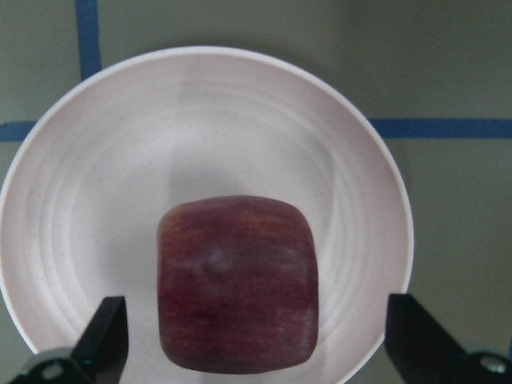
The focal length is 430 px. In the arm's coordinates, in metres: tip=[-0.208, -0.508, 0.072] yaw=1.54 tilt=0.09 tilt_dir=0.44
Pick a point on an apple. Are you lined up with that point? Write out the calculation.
Apple: pixel (238, 285)
Where the gripper would land: (255, 306)
Offset right in the picture ≈ -0.006 m
Offset up in the picture ≈ 0.010 m
Picture right, in the arm's axes = (cos(yaw), sin(yaw)) = (cos(1.54), sin(1.54)) = (0.031, 1.000)
Picture up, in the arm's axes = (-sin(yaw), cos(yaw)) = (-1.000, 0.031)
Move = offset right · picture right + offset up · picture up = -0.006 · (0.031, 1.000) + 0.010 · (-1.000, 0.031) = (-0.010, -0.006) m
Target = tip + move = (-0.208, -0.508) + (-0.010, -0.006) = (-0.218, -0.514) m
Distance to move = √((-0.010)² + (-0.006)²) = 0.012 m
Lined up (within 0.02 m)? 0.012 < 0.02, so yes
